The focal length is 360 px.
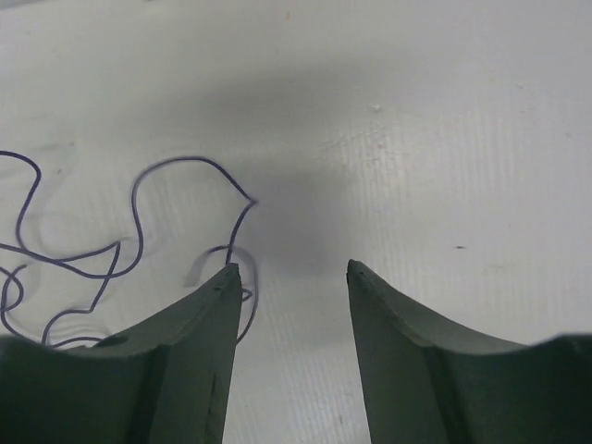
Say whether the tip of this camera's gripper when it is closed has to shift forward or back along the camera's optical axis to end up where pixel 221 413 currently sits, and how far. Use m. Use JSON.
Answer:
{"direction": "back", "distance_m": 0.040}

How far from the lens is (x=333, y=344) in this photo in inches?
7.90

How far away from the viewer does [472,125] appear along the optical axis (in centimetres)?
17.8

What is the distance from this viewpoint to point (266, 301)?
0.197 meters

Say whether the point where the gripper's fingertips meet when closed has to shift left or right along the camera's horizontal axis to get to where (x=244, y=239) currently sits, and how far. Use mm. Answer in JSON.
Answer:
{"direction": "left", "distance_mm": 26}

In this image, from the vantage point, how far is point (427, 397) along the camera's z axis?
0.061 metres

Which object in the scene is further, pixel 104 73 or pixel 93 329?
pixel 93 329

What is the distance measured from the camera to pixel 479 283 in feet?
0.632

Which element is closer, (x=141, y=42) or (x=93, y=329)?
(x=141, y=42)

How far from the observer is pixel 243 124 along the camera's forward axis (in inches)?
7.09

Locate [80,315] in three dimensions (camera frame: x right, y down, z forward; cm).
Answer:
(-12.1, 5.0, 20.1)

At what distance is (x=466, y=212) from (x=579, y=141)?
6.4 centimetres

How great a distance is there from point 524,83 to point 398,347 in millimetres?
161

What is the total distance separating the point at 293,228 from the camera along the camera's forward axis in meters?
0.189

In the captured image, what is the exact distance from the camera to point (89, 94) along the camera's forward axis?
179 millimetres

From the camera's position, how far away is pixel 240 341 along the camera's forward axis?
20.2 centimetres

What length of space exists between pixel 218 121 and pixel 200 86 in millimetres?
19

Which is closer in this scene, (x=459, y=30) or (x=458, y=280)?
(x=459, y=30)

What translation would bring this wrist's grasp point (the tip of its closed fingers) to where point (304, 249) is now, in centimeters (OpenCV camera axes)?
(0.5, -0.6, 4.2)

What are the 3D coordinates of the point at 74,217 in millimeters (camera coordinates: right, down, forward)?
(-119, -5, 191)

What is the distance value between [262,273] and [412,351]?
13.2cm

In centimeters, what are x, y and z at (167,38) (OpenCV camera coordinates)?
(-6.2, -9.1, 17.3)

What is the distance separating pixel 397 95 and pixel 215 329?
0.457 ft

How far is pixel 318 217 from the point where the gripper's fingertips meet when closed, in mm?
46

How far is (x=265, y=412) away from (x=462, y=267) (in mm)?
138
